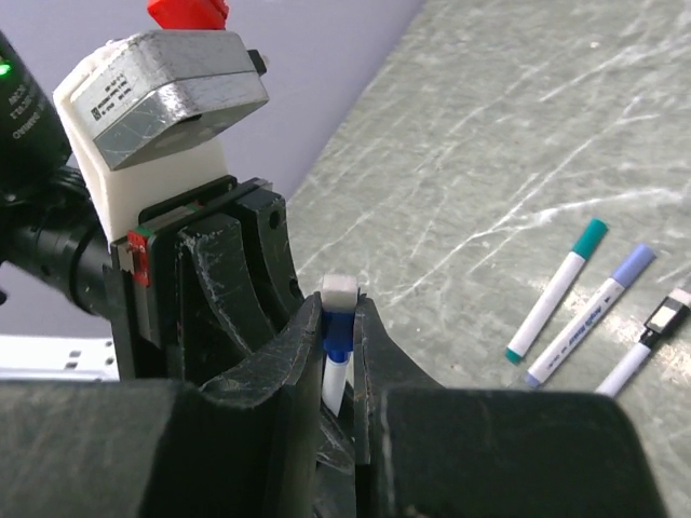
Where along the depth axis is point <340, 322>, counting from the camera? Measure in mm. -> 137 mm
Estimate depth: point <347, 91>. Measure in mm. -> 670 mm
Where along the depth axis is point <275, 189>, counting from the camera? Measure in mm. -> 682 mm
